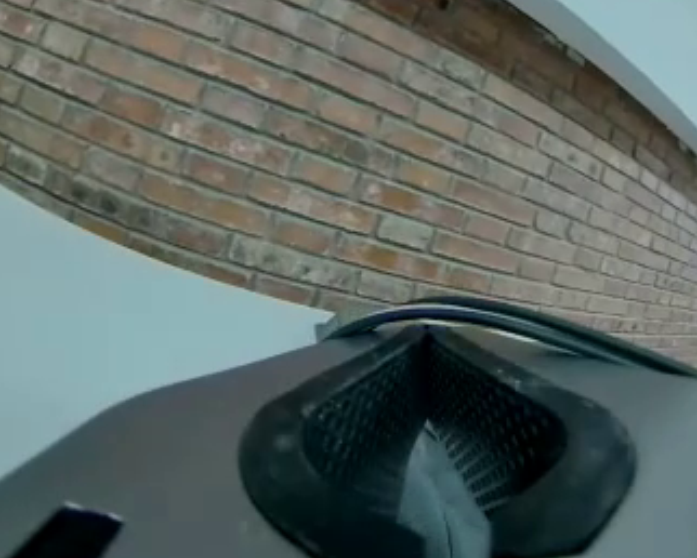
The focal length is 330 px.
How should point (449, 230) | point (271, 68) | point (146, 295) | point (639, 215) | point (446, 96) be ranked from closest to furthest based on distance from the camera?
1. point (146, 295)
2. point (271, 68)
3. point (446, 96)
4. point (449, 230)
5. point (639, 215)

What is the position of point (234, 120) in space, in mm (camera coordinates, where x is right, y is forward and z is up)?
(-205, 513, 258)

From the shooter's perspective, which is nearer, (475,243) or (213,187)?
(213,187)

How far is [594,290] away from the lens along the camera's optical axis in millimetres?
797

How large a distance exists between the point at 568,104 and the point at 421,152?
0.408 meters

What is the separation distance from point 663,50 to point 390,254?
0.831 m

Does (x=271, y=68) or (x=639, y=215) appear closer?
(x=271, y=68)

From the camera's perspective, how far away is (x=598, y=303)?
819 millimetres

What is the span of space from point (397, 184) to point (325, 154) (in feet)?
0.482

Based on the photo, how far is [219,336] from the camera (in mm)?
417

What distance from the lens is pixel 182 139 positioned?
51.3cm

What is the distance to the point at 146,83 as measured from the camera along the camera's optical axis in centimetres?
46.7

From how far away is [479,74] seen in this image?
1.731 ft

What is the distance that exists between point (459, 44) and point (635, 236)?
0.800 m

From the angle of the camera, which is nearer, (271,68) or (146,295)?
(146,295)

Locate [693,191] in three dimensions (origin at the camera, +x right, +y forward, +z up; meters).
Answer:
(1.242, 0.762, 0.219)

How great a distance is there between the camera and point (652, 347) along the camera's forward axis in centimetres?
98.7

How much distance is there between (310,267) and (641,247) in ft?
3.244

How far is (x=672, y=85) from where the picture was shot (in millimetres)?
451

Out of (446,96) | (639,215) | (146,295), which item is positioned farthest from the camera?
(639,215)

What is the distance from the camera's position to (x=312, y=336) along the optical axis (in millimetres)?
498

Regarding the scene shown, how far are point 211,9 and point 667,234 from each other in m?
1.432

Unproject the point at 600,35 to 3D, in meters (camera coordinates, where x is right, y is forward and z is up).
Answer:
(0.488, 0.390, 0.449)
